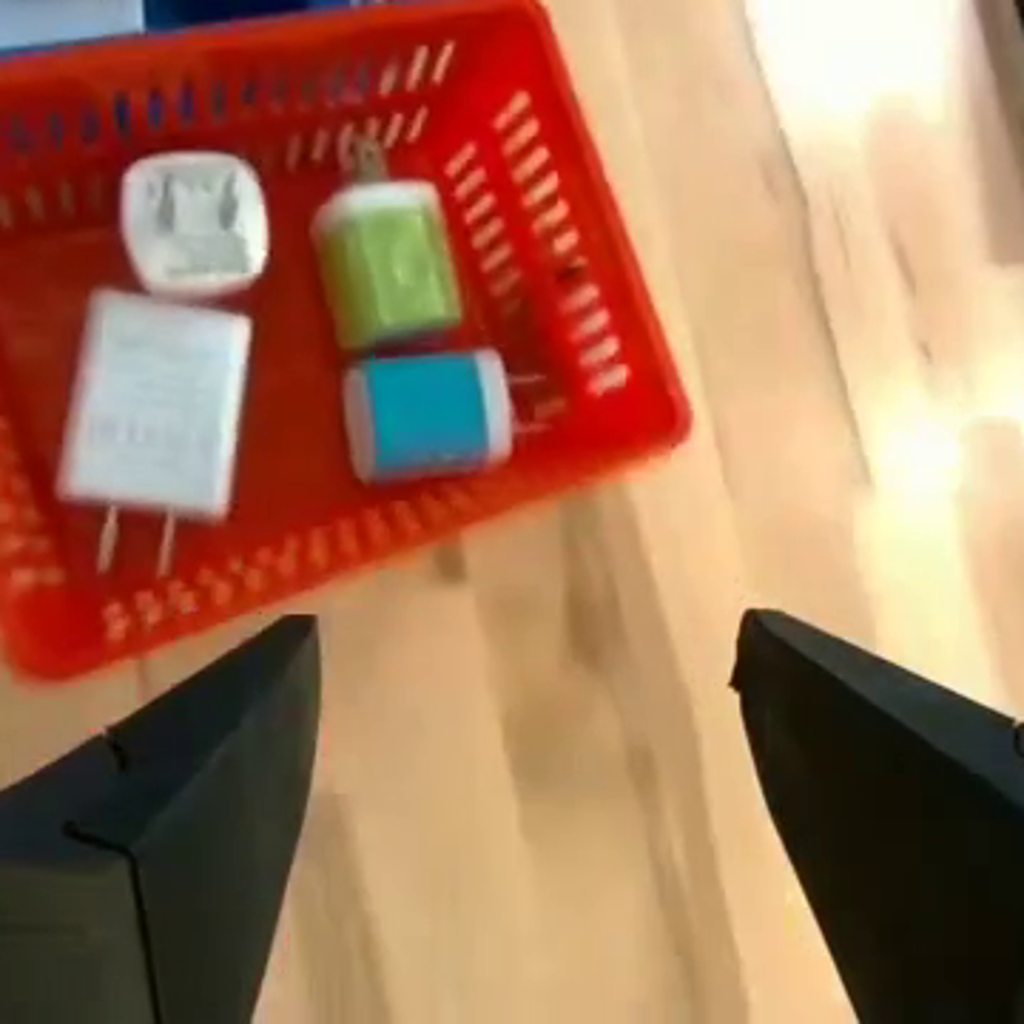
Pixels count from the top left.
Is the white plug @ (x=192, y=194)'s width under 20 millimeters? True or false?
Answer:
false
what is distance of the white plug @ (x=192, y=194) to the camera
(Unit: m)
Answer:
0.203 meters
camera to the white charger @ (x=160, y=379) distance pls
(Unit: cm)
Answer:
20.6 centimeters
